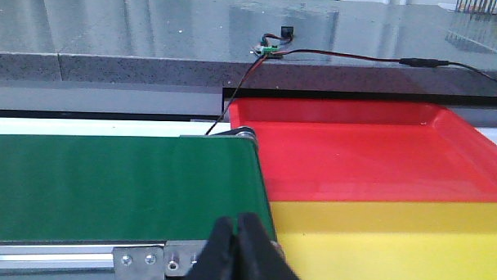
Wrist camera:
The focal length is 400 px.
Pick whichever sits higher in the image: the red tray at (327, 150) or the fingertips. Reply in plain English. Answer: In the image, the red tray at (327, 150) appears higher than the fingertips.
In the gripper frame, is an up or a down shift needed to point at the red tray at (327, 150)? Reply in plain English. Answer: In the gripper's own frame, the vertical direction toward the red tray at (327, 150) is down.
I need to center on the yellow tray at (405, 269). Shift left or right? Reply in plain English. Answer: Aligning the TCP with the yellow tray at (405, 269) requires a shift to the right.
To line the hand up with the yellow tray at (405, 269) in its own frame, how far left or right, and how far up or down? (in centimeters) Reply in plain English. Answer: In gripper coordinates, pointing the fingers straight at the yellow tray at (405, 269) calls for a shift of 14.5 centimeters to the right and 15.6 centimeters down.
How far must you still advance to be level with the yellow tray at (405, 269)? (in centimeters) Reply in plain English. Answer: The forward distance from the fingertips along the approach axis to the yellow tray at (405, 269) is 18.3 centimeters.
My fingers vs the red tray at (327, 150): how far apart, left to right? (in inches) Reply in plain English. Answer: I need to move sideways to line up with the red tray at (327, 150), and the move is 4.9 inches to the right.
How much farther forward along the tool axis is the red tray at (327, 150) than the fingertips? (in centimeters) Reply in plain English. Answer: The forward offset of the red tray at (327, 150) from the gripper's fingertips along the approach axis is 39.2 centimeters.
